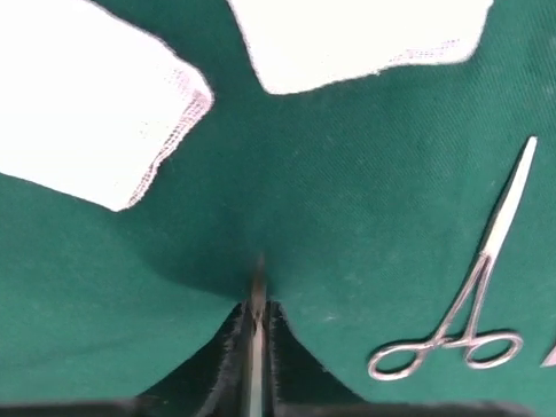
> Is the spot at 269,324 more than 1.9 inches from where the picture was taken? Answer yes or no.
Yes.
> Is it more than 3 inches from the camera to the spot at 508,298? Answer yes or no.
Yes.
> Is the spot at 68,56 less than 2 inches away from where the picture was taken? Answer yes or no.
No.
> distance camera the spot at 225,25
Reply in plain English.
Approximately 3.5 inches.
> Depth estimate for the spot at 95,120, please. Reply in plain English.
3.9 inches from the camera.
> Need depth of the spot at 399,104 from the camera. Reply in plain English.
Roughly 4.1 inches from the viewpoint.
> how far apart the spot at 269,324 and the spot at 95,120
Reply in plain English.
My estimate is 2.6 inches.
